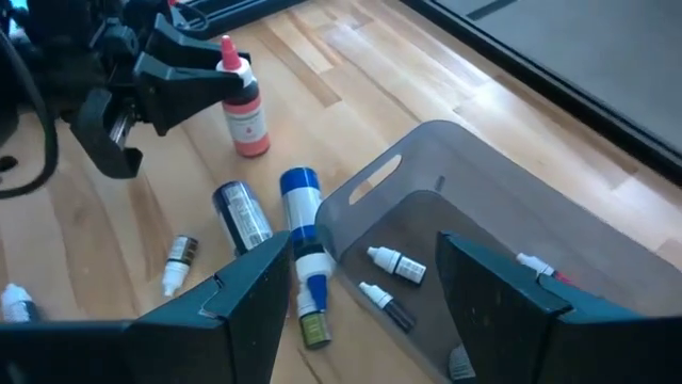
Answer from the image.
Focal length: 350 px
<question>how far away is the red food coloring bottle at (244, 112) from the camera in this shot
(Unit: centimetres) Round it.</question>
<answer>30 centimetres.</answer>
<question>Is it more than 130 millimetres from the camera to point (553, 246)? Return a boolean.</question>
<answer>True</answer>
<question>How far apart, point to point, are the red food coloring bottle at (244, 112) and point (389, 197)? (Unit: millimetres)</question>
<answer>146 millimetres.</answer>
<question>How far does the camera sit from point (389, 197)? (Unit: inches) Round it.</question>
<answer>12 inches.</answer>
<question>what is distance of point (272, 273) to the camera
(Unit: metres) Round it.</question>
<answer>0.08 metres.</answer>
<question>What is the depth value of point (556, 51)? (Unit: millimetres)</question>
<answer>1509 millimetres.</answer>
